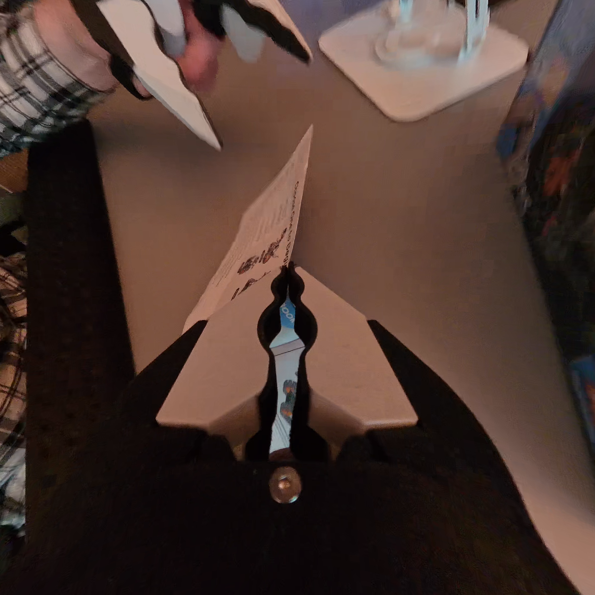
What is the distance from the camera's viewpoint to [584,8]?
161 mm

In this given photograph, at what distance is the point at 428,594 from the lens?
40 mm

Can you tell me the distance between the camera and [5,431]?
1.003ft

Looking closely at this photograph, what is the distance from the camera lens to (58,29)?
250 millimetres

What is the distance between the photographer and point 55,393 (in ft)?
0.787

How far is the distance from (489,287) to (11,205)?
0.809 m

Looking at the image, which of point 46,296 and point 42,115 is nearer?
point 46,296

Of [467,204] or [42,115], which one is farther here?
[42,115]

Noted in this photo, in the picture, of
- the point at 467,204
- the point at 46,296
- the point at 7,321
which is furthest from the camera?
the point at 7,321

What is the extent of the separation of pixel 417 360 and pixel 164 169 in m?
0.392

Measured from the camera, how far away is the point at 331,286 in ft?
0.834

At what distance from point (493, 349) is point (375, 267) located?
0.109 metres

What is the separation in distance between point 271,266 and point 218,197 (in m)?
0.201

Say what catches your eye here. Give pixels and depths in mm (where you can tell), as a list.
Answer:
- table (369,193): 284 mm
- printed booklet (269,228)

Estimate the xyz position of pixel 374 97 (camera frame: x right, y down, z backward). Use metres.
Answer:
(0.091, -0.240, -0.328)

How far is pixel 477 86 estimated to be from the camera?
0.303 meters

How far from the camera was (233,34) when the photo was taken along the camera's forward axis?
20.8cm

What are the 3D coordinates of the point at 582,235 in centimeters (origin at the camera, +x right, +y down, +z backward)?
(17.2, -3.8, -17.1)
